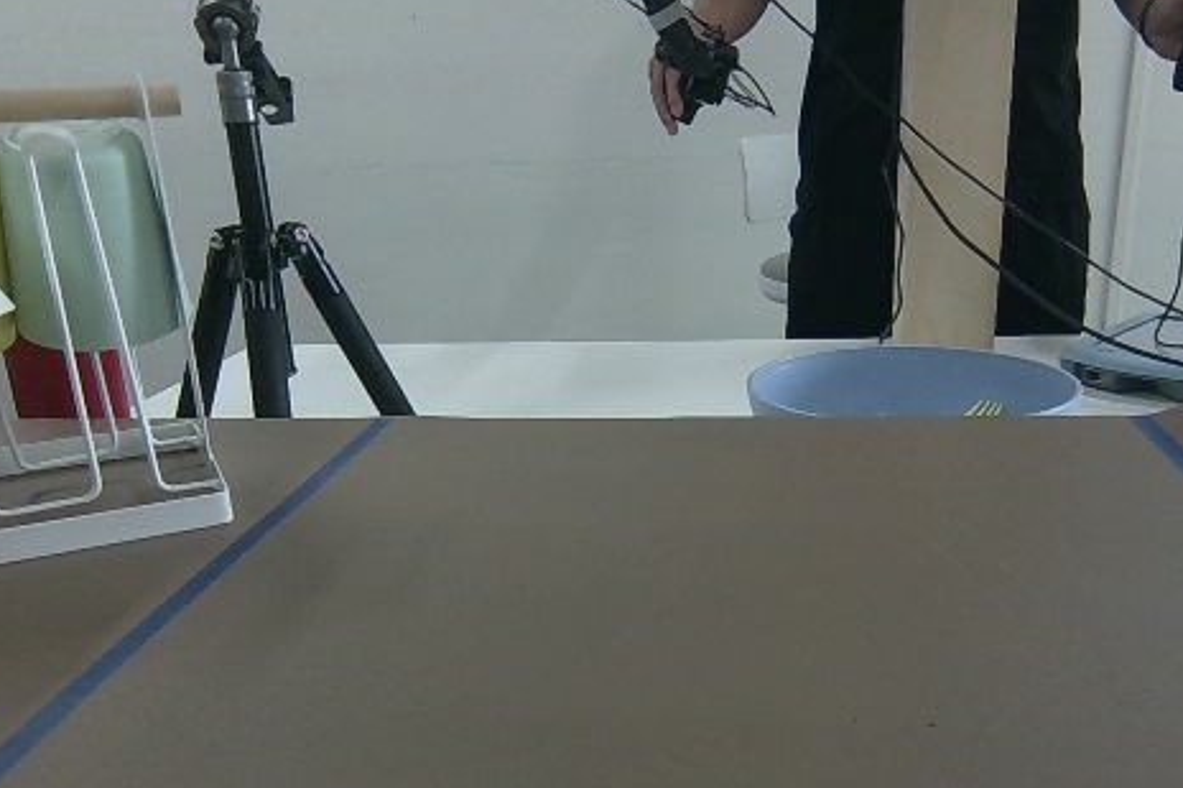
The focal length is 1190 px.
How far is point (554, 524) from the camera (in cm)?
48.8
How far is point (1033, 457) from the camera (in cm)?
55.1
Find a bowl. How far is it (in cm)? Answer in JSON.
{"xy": [911, 378], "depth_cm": 79.3}
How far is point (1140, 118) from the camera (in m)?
2.291
